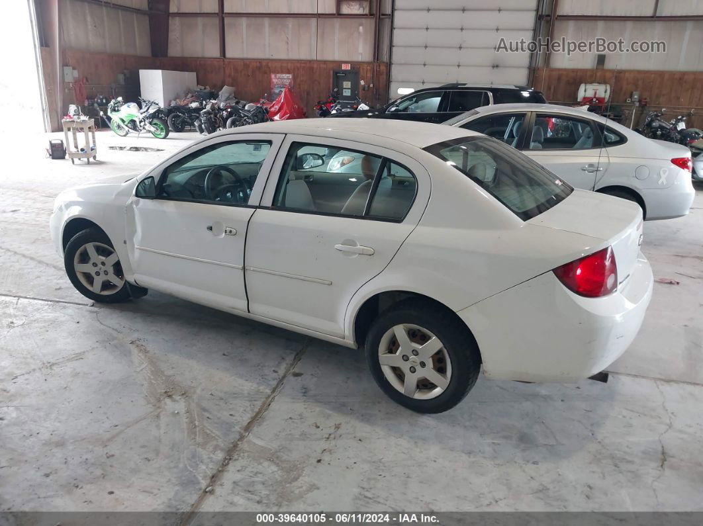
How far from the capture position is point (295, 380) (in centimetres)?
316

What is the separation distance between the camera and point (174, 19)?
67.6ft

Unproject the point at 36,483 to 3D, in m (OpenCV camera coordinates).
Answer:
(-1.40, 0.98, 2.32)

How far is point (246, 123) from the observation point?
1543 cm

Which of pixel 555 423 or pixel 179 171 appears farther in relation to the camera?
pixel 179 171

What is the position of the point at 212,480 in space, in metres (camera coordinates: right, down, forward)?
(-0.63, 0.98, 2.36)

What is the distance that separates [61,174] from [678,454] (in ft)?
33.9

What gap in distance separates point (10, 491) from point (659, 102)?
63.1ft

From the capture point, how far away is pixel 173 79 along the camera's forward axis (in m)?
19.2

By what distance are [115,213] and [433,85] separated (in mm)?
15734

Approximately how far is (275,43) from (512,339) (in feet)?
65.2

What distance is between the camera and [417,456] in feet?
8.27

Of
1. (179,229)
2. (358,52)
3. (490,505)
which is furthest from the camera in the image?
(358,52)

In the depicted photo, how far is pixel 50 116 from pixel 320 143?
54.9 feet

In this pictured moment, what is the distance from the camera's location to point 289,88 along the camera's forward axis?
65.7 ft

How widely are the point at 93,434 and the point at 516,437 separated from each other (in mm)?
2145

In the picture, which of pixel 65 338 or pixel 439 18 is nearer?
pixel 65 338

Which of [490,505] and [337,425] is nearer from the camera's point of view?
[490,505]

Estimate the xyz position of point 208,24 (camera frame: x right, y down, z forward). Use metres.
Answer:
(-5.56, -9.24, 20.28)

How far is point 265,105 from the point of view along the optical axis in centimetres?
1877

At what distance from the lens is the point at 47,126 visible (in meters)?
16.4

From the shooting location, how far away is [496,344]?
2492mm

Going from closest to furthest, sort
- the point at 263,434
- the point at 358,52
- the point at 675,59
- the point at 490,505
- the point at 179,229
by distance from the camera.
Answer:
1. the point at 490,505
2. the point at 263,434
3. the point at 179,229
4. the point at 675,59
5. the point at 358,52
